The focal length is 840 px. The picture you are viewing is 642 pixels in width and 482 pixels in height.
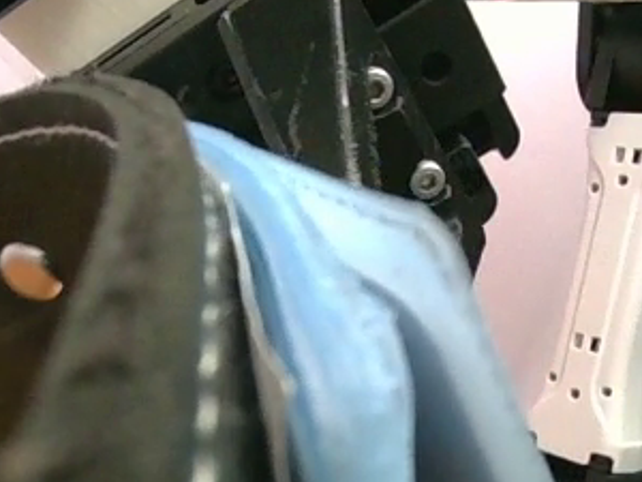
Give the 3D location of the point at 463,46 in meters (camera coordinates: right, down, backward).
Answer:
(0.029, -0.039, -0.172)

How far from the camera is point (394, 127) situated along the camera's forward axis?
0.159 metres

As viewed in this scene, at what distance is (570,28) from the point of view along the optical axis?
72.5 cm

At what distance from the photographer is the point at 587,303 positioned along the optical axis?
0.449m

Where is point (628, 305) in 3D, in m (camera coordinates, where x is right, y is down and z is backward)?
(0.165, 0.034, -0.439)

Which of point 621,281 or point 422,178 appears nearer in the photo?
point 422,178

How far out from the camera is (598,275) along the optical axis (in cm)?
44.7

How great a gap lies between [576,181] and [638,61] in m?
0.317

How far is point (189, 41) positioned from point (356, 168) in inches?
1.67

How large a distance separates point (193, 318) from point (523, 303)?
74.3cm

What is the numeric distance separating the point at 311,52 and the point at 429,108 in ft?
0.145

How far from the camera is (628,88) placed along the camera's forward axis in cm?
44.4

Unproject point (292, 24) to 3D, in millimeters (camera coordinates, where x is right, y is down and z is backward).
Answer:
(-4, -34, -139)

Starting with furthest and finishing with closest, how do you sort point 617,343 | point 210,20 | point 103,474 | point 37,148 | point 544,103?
1. point 544,103
2. point 617,343
3. point 210,20
4. point 37,148
5. point 103,474

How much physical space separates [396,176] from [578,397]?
332 mm

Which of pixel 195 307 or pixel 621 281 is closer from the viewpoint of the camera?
pixel 195 307

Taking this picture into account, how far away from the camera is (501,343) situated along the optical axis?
782 mm

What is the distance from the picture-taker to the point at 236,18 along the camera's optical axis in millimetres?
143

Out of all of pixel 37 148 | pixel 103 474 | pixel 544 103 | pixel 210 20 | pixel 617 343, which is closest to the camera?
pixel 103 474

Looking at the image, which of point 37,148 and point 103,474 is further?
point 37,148

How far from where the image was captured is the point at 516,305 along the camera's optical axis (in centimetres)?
77.3

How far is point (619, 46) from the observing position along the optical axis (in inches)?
17.37
